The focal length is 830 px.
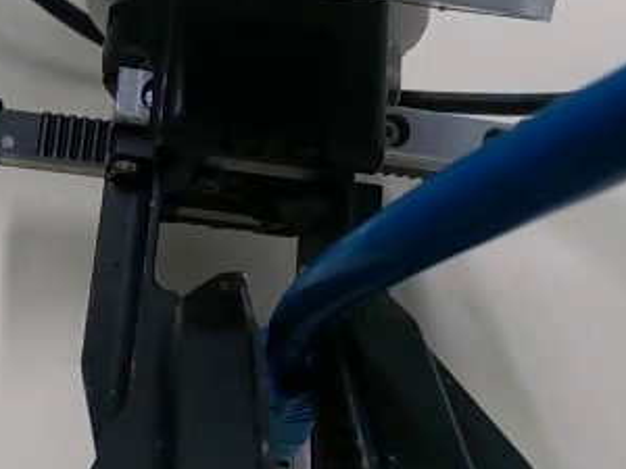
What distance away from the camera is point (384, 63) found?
0.427ft

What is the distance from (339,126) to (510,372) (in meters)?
0.091

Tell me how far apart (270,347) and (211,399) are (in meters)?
0.014

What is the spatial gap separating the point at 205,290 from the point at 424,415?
26 mm

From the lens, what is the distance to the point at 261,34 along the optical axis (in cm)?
12.4

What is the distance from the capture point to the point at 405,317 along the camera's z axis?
81mm

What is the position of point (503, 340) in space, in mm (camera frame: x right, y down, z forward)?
(43, 24, 198)

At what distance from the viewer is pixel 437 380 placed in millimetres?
74

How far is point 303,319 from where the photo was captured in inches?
2.99

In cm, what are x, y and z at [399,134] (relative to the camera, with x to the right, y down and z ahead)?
(1.4, -1.7, 14.4)

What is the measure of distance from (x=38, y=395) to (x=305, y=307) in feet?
0.351

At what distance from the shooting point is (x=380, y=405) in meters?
0.070

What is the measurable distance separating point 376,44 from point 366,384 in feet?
0.230

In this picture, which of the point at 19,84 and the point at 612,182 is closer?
the point at 612,182

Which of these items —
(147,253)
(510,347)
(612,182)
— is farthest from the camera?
(510,347)

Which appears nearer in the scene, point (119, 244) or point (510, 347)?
point (119, 244)

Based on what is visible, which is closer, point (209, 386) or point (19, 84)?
point (209, 386)

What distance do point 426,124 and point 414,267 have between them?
0.278 ft

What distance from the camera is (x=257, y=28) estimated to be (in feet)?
0.407

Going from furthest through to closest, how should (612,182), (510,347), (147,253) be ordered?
(510,347) > (147,253) > (612,182)

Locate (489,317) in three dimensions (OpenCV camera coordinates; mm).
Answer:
(41, 20, 202)

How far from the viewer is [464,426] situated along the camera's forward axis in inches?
2.80

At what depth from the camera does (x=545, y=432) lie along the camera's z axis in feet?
0.606
